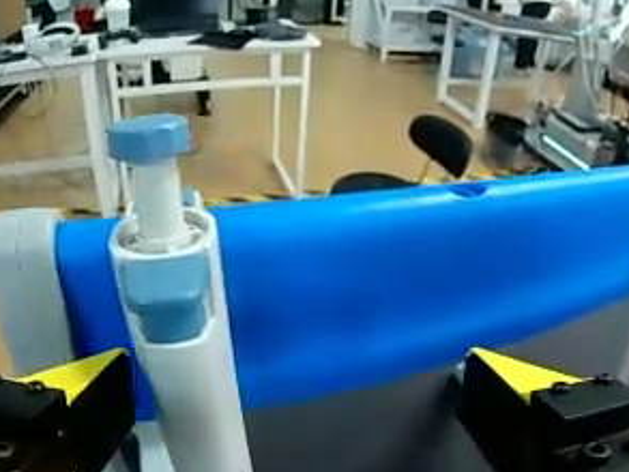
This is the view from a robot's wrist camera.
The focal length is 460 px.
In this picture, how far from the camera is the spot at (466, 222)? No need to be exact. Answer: Roughly 14 cm.
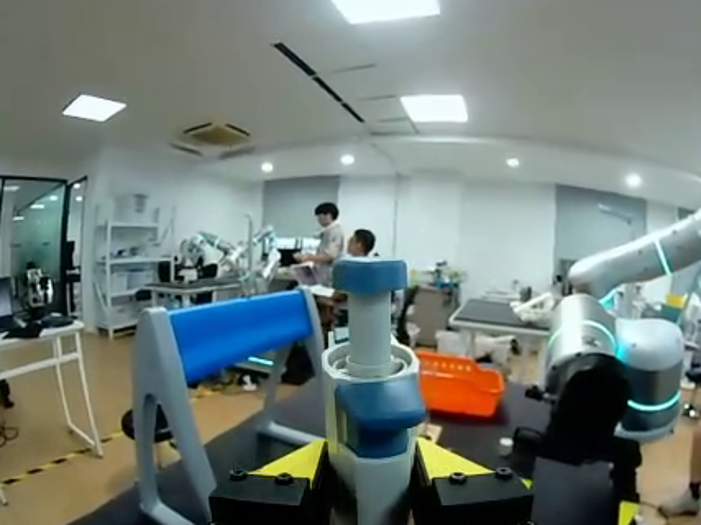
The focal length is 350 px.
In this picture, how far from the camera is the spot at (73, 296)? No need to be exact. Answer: Roughly 426 cm.
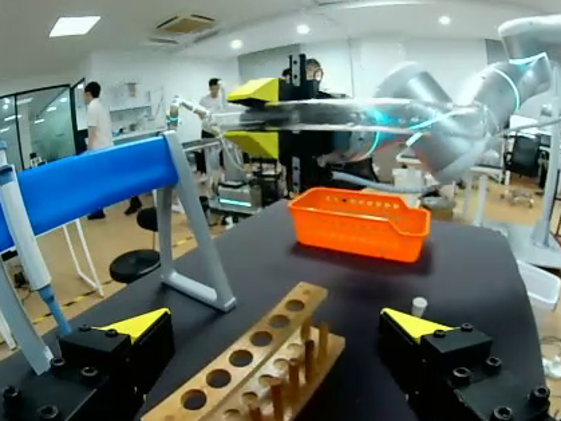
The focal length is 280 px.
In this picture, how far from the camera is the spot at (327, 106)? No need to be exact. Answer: Roughly 17 cm.
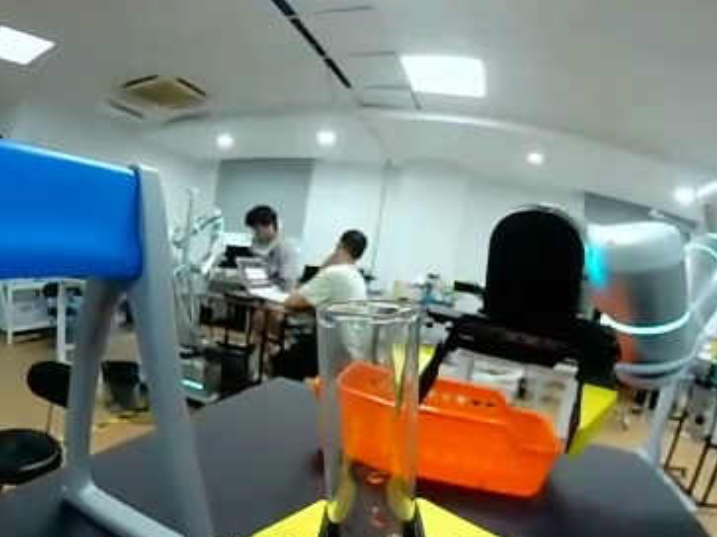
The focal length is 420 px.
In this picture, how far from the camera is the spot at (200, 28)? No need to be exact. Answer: Roughly 256 cm.
